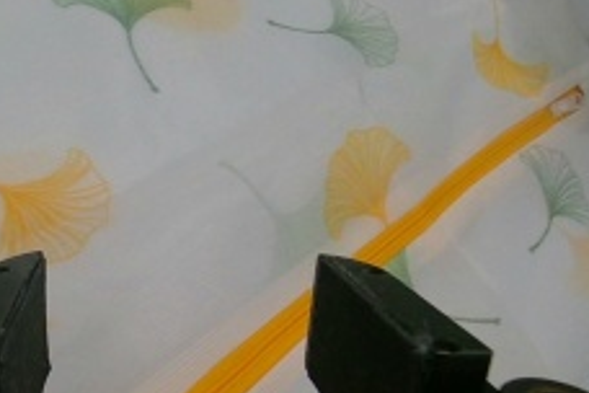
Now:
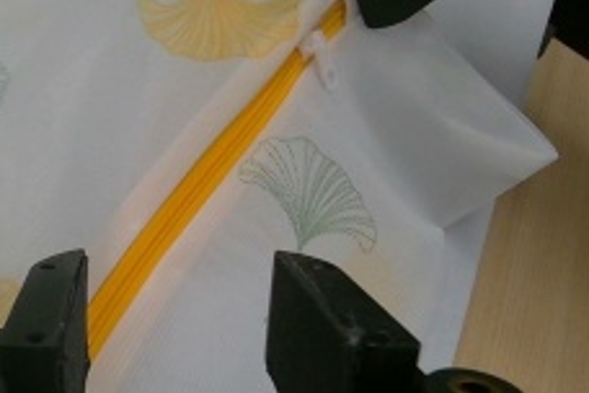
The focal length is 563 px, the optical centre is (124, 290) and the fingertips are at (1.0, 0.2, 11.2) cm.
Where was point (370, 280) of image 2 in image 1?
out of view
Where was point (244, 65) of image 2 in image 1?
[515, 98]
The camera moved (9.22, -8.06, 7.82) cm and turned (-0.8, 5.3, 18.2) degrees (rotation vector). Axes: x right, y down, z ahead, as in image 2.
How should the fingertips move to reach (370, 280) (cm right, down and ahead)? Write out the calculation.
In image 1: out of view, so can't triangulate
Depth by eye ≈ 20.2 cm
Right of the camera = (x - centre x) * depth / focal length = (370 - 124) * 20.2 / 563 = 8.8 cm
Down from the camera = (y - centre y) * depth / focal length = (280 - 290) * 20.2 / 563 = -0.4 cm
From the fingertips = (right, down, depth) - fingertips = (8.8, -0.4, 20.2) - (1.0, 0.2, 11.2) = (7.8, -0.6, 9.0) cm
Between the fingers? no
